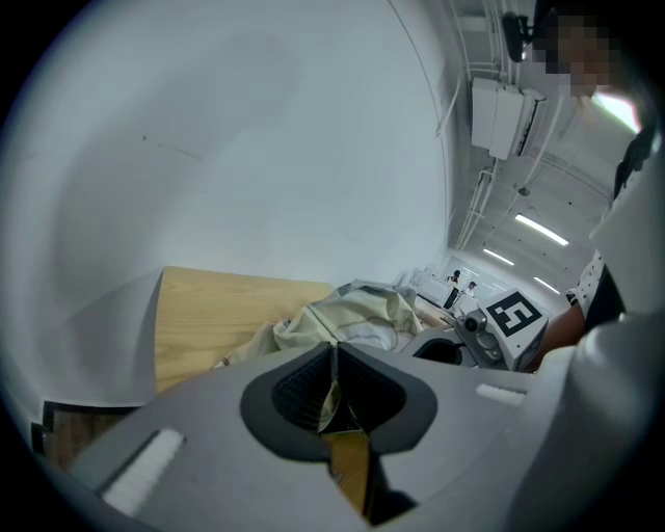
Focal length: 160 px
Which has more distance from the camera: the canopy at (358, 313) or the spot at (471, 202)? Return JSON.
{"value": "spot at (471, 202)"}
The spot at (294, 159): less than 90 cm from camera? Return JSON.
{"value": true}
Depth to the spot at (268, 213), please. [centimeters] A rough figure will do. Return JSON.
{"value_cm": 41}
am i right that the spot at (227, 269) is further from camera than the spot at (215, 201)
Return JSON.
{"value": true}
Looking at this photo, would you say the spot at (261, 177) is nearer to the camera than the spot at (384, 320)? Return JSON.
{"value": false}
